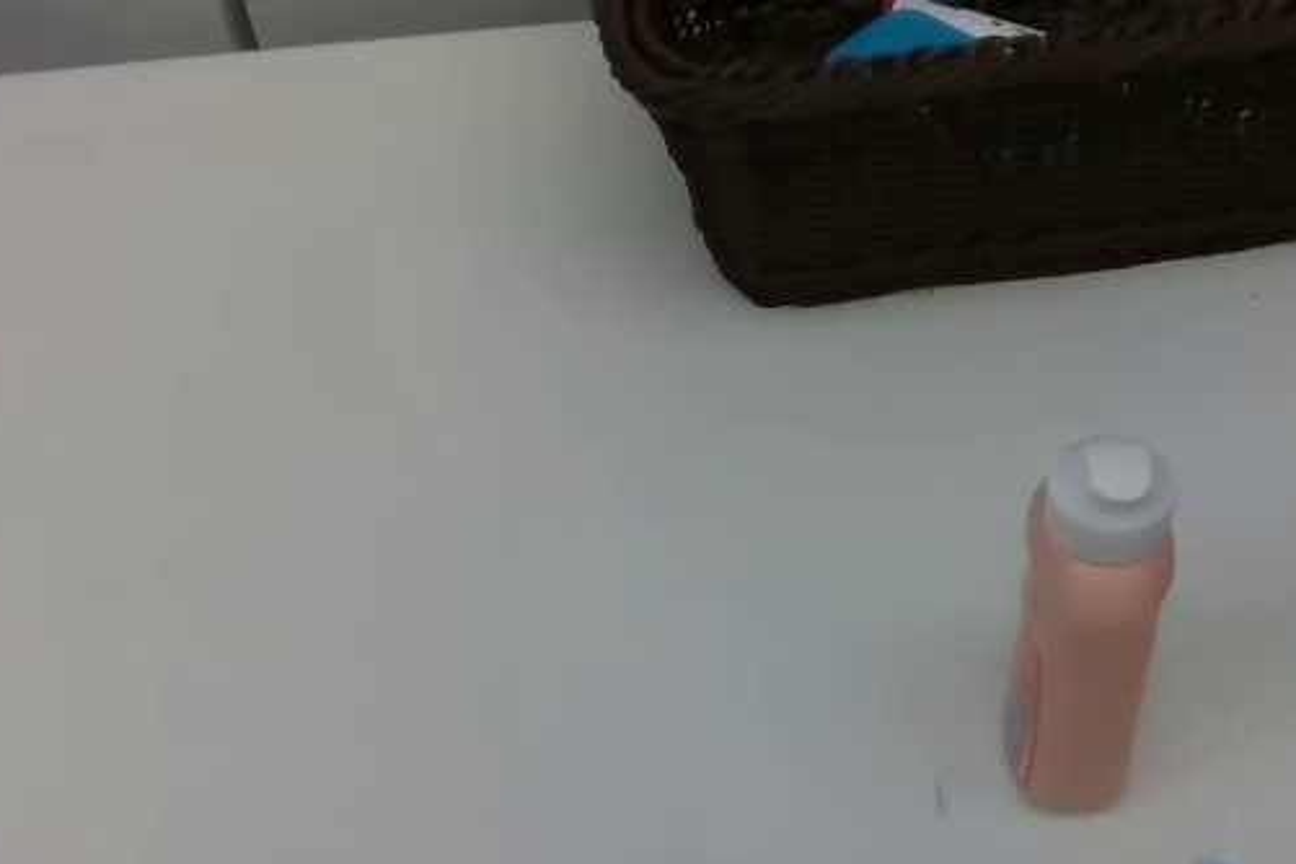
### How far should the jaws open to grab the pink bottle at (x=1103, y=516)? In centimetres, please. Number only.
3.1

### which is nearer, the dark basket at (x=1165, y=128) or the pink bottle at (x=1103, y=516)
pink bottle

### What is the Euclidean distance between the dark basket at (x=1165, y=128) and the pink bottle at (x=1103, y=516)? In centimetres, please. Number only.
21.0

